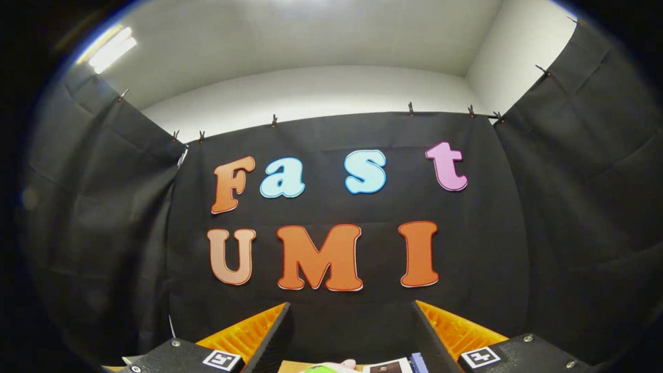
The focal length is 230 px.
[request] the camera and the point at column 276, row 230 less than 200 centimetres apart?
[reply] Yes
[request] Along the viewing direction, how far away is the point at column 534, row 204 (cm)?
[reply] 70.3 centimetres
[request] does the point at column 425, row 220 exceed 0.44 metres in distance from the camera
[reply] Yes
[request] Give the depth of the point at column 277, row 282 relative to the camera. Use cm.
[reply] 87.5 centimetres
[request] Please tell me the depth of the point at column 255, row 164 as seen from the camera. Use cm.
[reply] 121.4 centimetres
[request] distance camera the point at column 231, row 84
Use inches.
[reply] 88.5 inches
